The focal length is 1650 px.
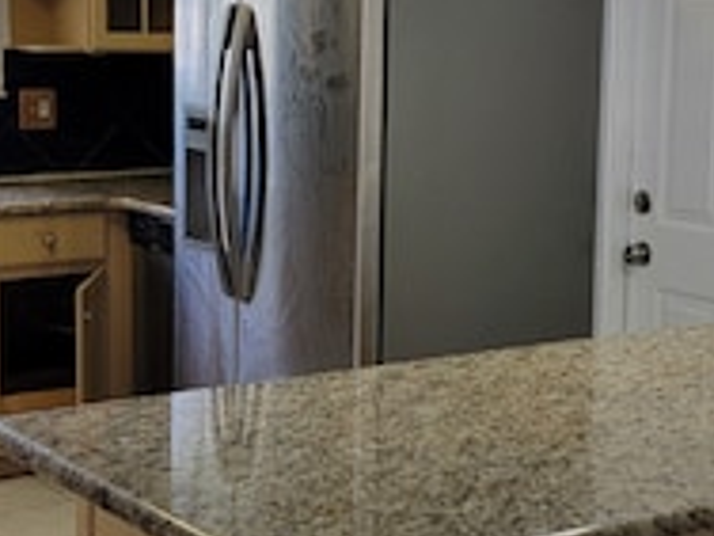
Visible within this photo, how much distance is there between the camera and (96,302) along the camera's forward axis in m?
4.91

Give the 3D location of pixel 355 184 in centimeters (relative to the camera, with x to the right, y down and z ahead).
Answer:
(0, -19, 383)

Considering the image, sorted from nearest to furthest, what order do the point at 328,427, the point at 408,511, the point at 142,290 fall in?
the point at 408,511 < the point at 328,427 < the point at 142,290

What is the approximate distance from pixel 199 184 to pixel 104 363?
2.62 feet

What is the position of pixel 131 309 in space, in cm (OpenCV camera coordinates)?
(-68, 12, 494)

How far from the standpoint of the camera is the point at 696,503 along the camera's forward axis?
191cm

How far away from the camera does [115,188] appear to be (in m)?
5.20

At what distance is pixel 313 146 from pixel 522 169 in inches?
19.8

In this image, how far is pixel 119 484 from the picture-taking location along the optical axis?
1.93 m

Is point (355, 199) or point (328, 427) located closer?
point (328, 427)

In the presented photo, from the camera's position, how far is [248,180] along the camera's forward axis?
13.7ft

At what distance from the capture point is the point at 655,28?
382 cm

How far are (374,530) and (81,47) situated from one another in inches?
141

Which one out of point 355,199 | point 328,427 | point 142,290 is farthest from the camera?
point 142,290

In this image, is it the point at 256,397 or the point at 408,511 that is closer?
the point at 408,511

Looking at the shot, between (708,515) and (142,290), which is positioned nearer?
(708,515)

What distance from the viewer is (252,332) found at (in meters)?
4.26

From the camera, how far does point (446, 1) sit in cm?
380

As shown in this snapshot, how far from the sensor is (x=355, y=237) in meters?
3.84

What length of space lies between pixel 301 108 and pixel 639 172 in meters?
0.82

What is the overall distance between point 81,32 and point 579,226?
1.88 metres

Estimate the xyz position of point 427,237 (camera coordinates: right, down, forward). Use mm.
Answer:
(165, -72, 3887)

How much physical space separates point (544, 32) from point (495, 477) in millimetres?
2080
